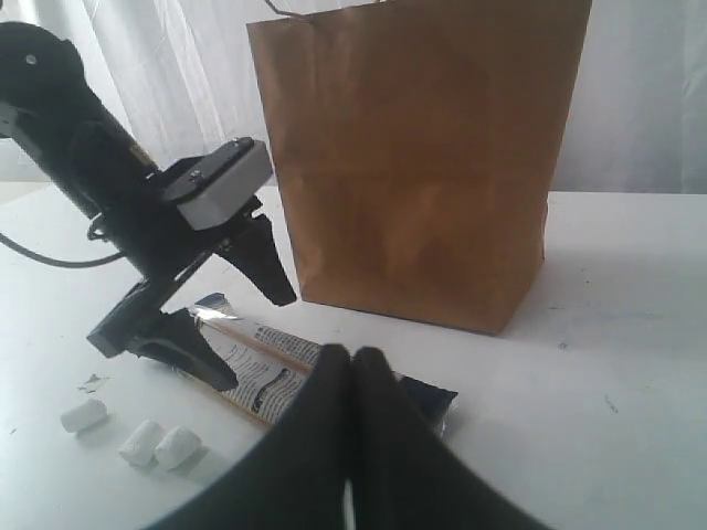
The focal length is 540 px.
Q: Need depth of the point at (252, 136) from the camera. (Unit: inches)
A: 41.2 in
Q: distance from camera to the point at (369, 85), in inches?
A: 16.8 in
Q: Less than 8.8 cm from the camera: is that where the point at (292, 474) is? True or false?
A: true
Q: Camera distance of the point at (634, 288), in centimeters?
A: 49.5 cm
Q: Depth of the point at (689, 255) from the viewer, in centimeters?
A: 52.6 cm
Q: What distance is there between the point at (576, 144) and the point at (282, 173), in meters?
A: 0.442 m
